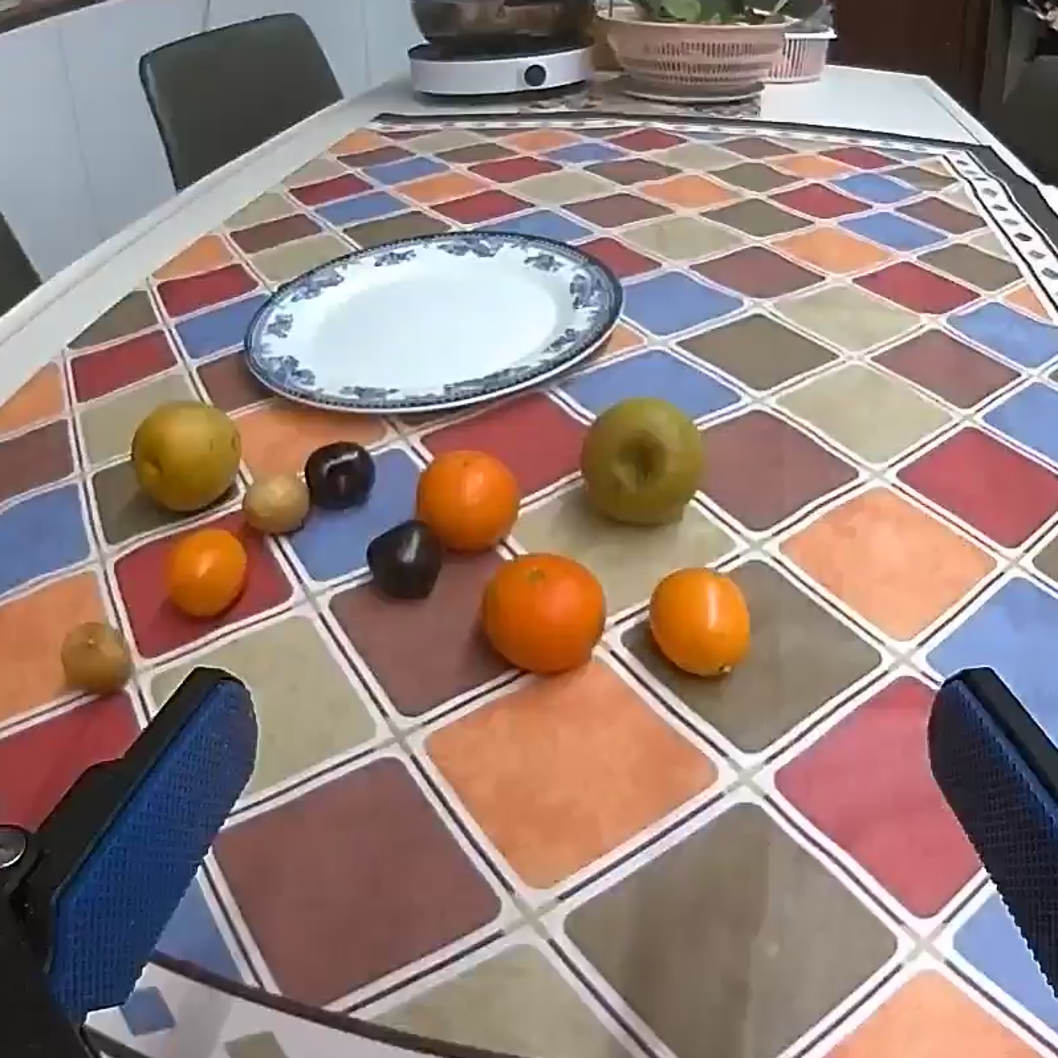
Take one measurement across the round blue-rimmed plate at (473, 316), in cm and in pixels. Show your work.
Real size ≈ 21.7 cm
Edges: (245, 346), (620, 299)
Size in pixels = sqrt((620 - 245)^2 + (346 - 299)^2) = 378 px
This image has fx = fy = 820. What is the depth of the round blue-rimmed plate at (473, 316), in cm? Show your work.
Depth = focal length * real size / size in pixels = 820 * 21.7 / 378 = 47.1 cm
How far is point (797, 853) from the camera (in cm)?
20.8
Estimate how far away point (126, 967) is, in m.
0.063
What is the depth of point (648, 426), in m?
0.307
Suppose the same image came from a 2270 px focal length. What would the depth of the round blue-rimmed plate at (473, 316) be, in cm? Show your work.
Depth = focal length * real size / size in pixels = 2270 * 21.7 / 378 = 130.3 cm
